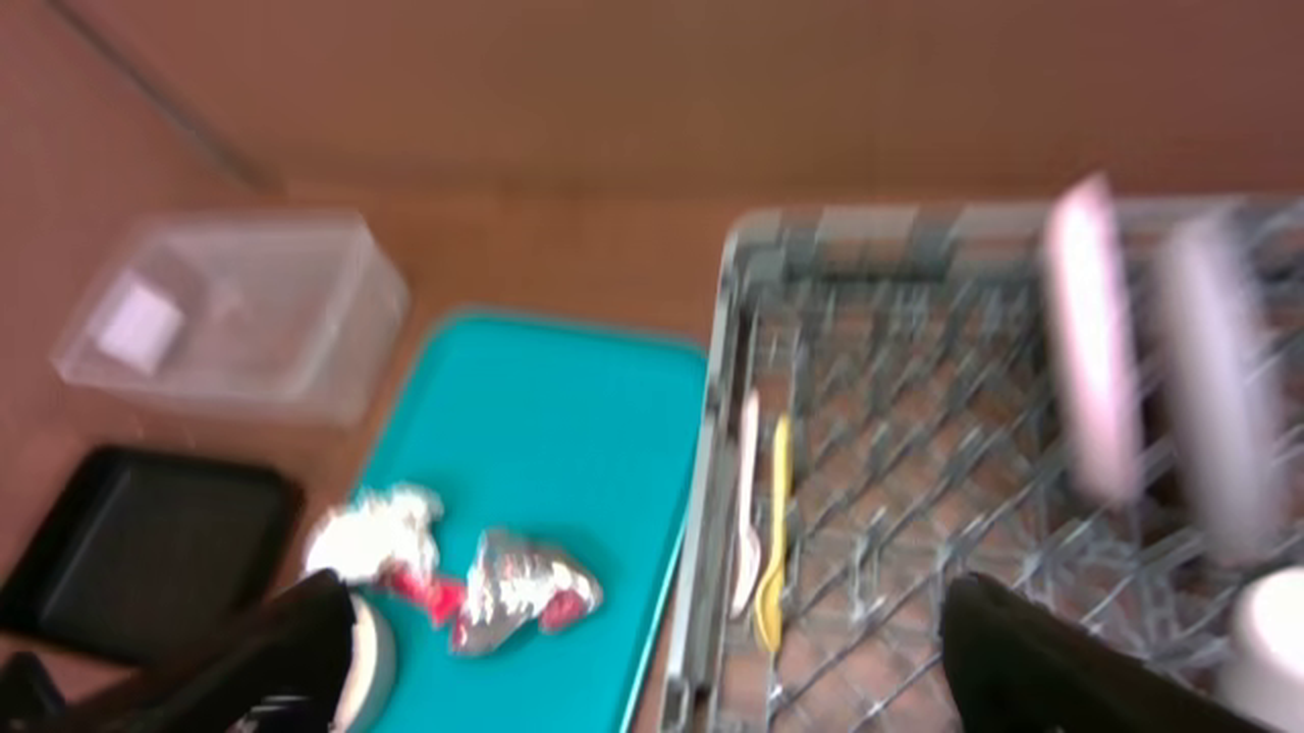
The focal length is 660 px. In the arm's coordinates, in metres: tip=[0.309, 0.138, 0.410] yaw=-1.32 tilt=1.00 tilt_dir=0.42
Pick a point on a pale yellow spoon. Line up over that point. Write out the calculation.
Pale yellow spoon: at (767, 613)
Where the gripper would land: (803, 730)
Gap right in the picture ~ -0.016 m
Gap up in the picture ~ 0.070 m
Picture right, in the arm's axes = (cos(yaw), sin(yaw)) = (cos(-1.32), sin(-1.32)) = (0.248, -0.969)
Picture up, in the arm's axes = (-sin(yaw), cos(yaw)) = (0.969, 0.248)
Move = gap right * picture right + gap up * picture up = -0.016 * (0.248, -0.969) + 0.070 * (0.969, 0.248) = (0.064, 0.033) m
Target = tip + move = (0.309, 0.138) + (0.064, 0.033) = (0.373, 0.171) m
Distance to move = sqrt(0.064**2 + 0.033**2) = 0.072 m
Lined up to begin with (within 0.02 m)? 0.072 >= 0.02, so no
